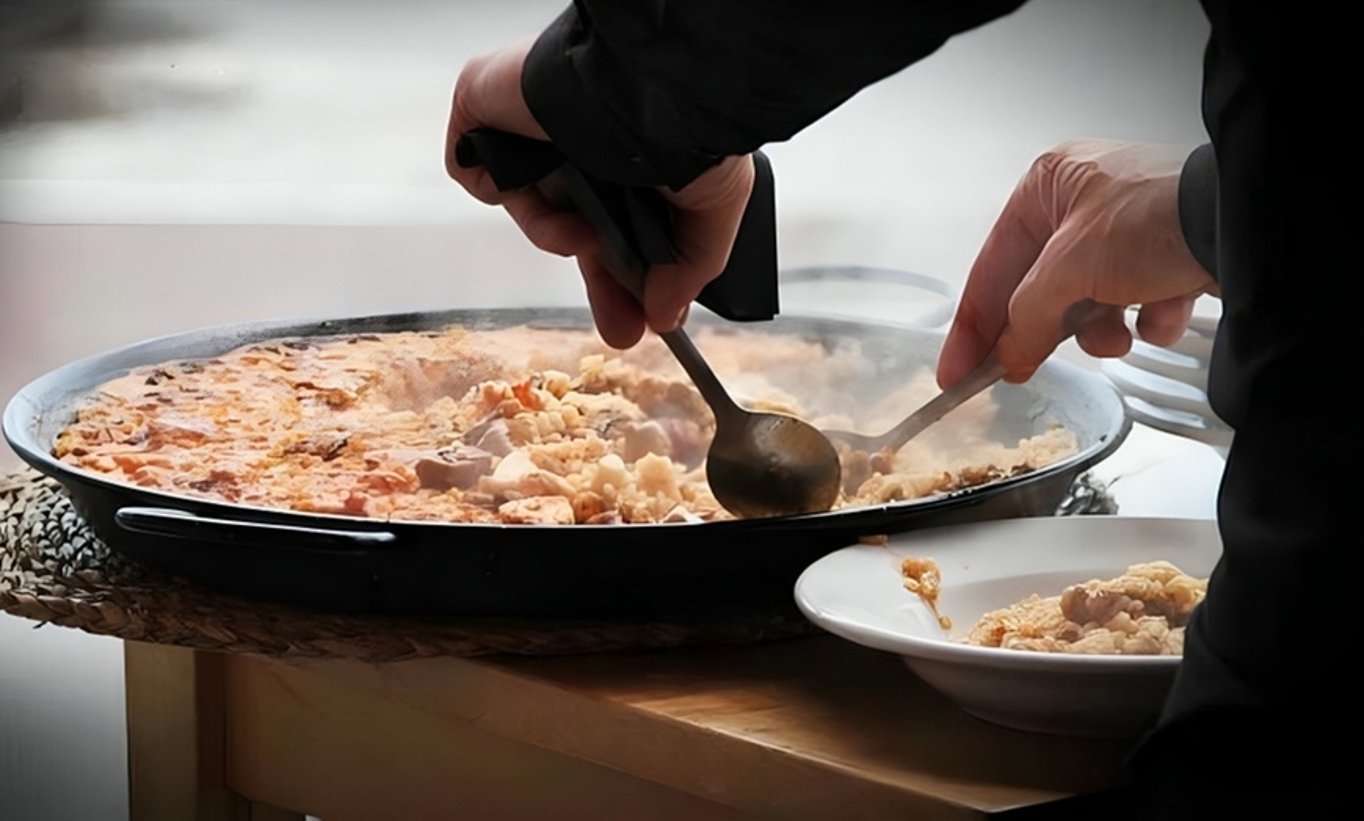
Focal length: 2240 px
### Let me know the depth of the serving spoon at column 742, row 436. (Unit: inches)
I'd estimate 43.9 in.

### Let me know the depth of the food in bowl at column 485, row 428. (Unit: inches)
I'd estimate 48.1 in.

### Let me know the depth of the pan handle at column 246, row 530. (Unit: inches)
I'd estimate 39.8 in.

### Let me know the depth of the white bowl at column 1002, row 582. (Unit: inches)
I'd estimate 40.1 in.

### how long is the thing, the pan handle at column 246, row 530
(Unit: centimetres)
My estimate is 12.7 cm.

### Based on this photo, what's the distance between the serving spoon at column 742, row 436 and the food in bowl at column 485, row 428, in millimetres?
173 mm

